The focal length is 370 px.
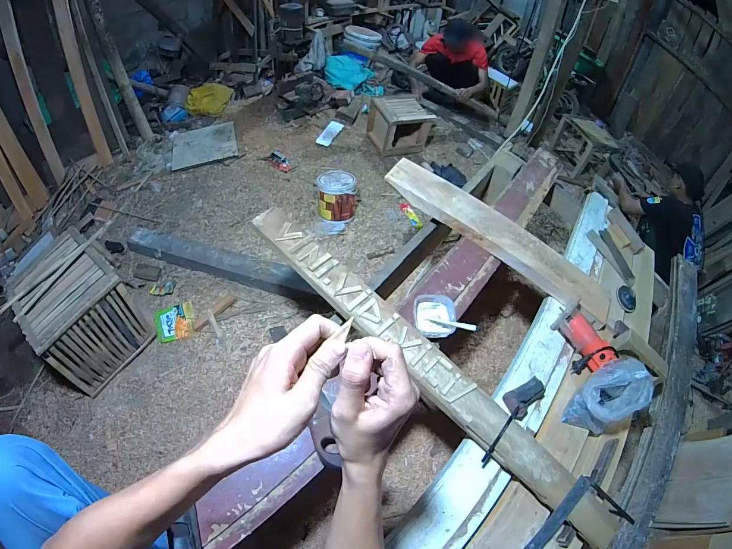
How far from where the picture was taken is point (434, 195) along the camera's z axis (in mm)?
986

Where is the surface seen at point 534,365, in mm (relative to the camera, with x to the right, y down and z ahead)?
(413, 213, 799)

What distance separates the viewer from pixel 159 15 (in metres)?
1.809

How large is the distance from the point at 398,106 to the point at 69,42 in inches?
77.35

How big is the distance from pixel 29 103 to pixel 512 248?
2691 millimetres

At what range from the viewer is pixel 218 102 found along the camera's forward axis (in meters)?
2.101

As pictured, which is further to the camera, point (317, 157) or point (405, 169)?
point (317, 157)

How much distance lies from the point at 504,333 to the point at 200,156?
1.804 metres

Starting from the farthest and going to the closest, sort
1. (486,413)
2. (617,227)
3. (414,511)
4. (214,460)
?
(617,227) → (486,413) → (414,511) → (214,460)

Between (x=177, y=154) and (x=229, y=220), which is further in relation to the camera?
(x=177, y=154)

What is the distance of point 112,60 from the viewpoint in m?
1.435

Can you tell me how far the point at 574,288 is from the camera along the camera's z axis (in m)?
0.885

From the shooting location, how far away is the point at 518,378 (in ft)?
2.545

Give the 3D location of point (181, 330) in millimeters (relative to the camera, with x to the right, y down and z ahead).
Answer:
(-727, 224, 1312)

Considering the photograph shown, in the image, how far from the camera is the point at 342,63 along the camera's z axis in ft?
8.119

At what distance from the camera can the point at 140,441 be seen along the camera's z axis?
3.431ft

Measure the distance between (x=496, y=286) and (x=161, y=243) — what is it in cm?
152.3

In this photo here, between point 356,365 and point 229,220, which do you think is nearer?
point 356,365

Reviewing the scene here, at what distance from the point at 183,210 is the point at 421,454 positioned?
1.565 m

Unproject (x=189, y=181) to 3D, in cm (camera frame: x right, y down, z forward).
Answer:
(-95.4, -52.0, 180.2)

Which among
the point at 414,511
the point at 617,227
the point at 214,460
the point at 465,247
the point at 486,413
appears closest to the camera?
the point at 214,460

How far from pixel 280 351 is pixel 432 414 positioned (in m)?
0.972

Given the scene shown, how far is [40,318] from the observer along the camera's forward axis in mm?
858
